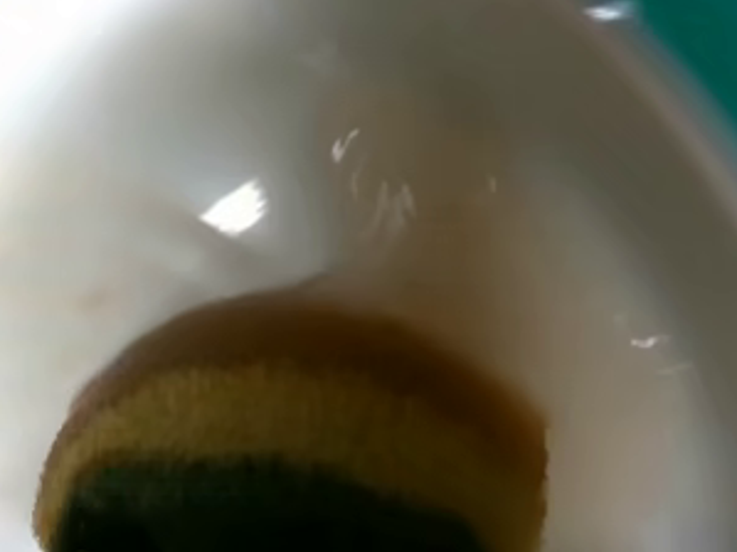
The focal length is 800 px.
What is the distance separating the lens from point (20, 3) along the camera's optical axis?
3.38 inches

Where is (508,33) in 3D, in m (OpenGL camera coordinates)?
(0.014, 0.025, -0.088)

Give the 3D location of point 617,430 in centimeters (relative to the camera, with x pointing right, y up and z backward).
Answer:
(2.8, -1.8, -9.6)

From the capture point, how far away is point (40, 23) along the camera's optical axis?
8.6 centimetres

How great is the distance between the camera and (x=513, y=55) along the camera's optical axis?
8.9cm

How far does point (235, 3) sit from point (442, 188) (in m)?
0.030

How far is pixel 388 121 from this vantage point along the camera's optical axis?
0.294ft

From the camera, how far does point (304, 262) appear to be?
0.092 m

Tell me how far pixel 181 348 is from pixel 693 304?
0.057m

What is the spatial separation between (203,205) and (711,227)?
55 mm

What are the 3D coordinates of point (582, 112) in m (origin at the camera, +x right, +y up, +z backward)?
(0.022, 0.017, -0.090)

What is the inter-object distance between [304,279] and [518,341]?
2.5cm

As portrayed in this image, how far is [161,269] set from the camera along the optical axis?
9.3 centimetres

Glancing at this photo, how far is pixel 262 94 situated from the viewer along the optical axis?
8.9cm

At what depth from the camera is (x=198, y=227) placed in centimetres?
9.2

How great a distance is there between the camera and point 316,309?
0.092 meters

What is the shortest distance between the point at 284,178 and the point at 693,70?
0.044 m
